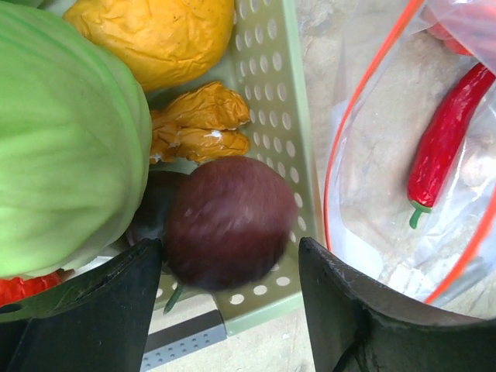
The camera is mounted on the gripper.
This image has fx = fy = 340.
**Question:** Turn this picture through a full turn: is the pale-green cabbage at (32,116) then on the right or left of it?
**Answer:** left

**Question:** Turn the picture a quarter turn counterclockwise: would the pale-green cabbage be above or below the red chili at (443,136)?
**Answer:** below

**Question:** A laser rangefinder at the camera fires one pulse that strikes both the pale-green cabbage and the red chili at (443,136). Does the reflection off the pale-green cabbage come back later?
**Answer:** no

**Question:** Is the red chili at (443,136) inside a full-height crop that spans from the image's left edge to the gripper?
**Answer:** no

